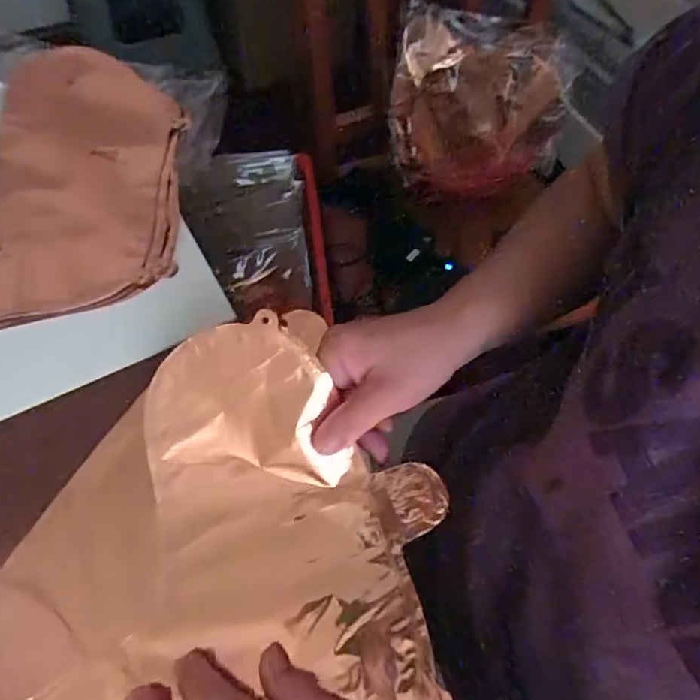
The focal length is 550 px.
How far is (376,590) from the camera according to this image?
319mm

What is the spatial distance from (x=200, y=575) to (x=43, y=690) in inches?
3.46

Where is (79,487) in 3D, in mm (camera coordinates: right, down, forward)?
(-163, 82, 344)

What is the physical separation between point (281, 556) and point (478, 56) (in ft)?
2.715

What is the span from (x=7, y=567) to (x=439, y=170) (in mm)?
793

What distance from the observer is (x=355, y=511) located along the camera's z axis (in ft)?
1.097

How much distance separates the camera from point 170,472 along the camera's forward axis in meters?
0.337

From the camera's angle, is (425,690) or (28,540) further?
(28,540)

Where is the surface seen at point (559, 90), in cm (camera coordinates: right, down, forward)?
(35.0, -43.2, 89.1)

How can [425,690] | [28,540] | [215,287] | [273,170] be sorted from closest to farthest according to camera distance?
[425,690], [28,540], [215,287], [273,170]

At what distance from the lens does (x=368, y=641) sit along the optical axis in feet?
1.011

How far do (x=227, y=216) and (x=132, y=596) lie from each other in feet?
1.950

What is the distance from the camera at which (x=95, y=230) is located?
1.416 feet

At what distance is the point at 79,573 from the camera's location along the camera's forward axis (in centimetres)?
31.7

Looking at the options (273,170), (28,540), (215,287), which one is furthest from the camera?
(273,170)

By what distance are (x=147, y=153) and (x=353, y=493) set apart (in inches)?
12.69

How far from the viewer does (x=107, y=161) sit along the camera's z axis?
453 mm

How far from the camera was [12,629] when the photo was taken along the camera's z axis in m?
0.302

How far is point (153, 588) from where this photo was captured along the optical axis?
315mm

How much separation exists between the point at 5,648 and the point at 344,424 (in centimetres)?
20.7

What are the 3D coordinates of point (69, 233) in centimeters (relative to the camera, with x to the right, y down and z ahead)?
(-21.6, -9.1, 43.4)

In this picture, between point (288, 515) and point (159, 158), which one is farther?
point (159, 158)

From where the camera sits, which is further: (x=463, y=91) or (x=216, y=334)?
(x=463, y=91)
